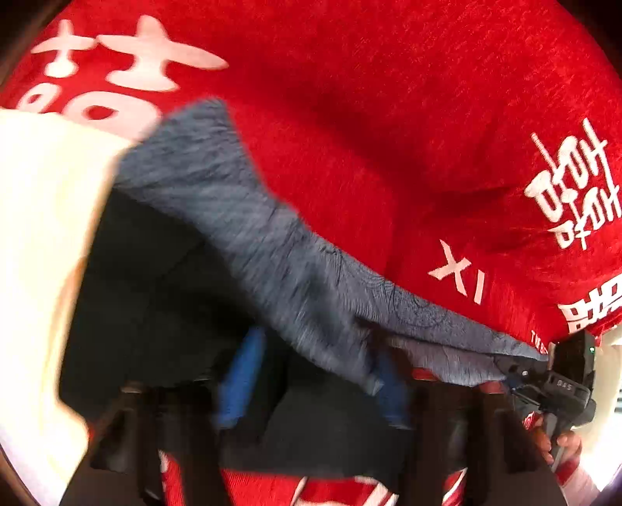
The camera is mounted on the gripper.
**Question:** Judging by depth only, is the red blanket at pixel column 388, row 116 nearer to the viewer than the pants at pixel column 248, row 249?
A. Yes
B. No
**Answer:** B

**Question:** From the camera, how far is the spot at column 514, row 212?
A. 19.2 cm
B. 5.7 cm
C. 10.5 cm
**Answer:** A

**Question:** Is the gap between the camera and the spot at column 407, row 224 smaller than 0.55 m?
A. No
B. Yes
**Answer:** B

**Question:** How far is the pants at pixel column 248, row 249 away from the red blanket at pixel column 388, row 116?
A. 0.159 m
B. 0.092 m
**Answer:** A

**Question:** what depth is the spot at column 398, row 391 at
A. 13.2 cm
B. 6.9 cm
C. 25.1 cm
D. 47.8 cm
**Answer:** B

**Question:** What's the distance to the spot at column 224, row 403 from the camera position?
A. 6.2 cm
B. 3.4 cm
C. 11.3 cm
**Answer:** A

